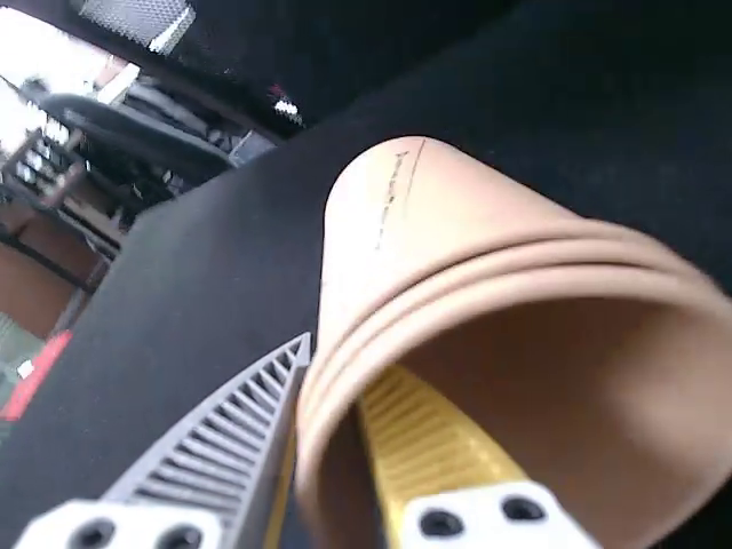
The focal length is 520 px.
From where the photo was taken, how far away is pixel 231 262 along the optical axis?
0.993 feet

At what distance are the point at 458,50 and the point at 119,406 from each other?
0.267 m

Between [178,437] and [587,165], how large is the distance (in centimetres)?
15.4

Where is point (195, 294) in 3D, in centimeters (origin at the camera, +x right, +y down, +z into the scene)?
(-9.4, 1.6, 30.8)

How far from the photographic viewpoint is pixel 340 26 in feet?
1.068

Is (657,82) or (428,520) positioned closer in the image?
(428,520)

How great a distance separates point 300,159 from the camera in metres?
0.330

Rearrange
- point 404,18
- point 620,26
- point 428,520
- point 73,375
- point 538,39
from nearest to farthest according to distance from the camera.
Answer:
point 428,520
point 620,26
point 538,39
point 404,18
point 73,375

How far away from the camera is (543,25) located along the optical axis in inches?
9.74

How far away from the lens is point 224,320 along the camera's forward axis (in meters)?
0.267

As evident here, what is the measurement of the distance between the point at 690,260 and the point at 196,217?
0.320m

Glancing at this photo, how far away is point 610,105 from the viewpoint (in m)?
0.188

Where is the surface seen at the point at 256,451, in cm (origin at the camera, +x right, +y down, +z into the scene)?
(-1.7, 3.2, 9.2)

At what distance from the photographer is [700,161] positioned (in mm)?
151

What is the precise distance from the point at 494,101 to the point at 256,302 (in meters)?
0.148

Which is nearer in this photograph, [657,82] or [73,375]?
[657,82]

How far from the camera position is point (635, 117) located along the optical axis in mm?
178
